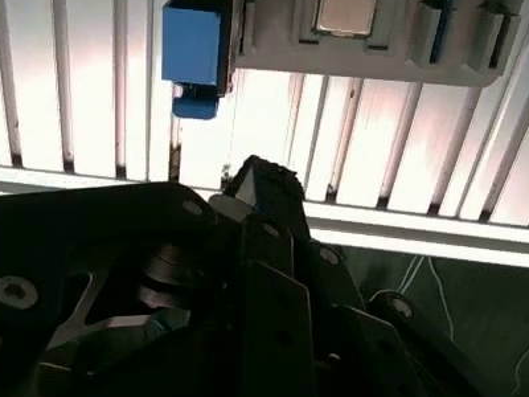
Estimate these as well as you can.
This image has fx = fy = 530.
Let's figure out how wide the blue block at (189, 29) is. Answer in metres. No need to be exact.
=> ~0.02 m
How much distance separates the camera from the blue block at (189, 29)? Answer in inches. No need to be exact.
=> ~7 in
